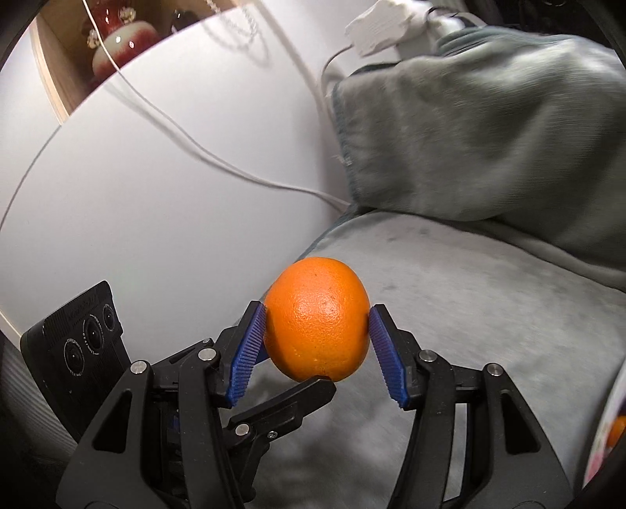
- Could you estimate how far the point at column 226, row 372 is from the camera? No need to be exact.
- 69 millimetres
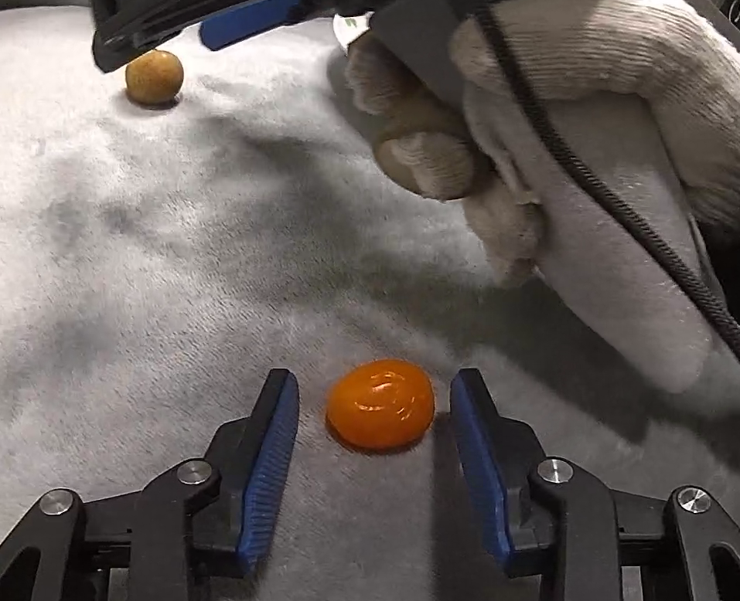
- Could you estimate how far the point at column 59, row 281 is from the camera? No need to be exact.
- 125 millimetres
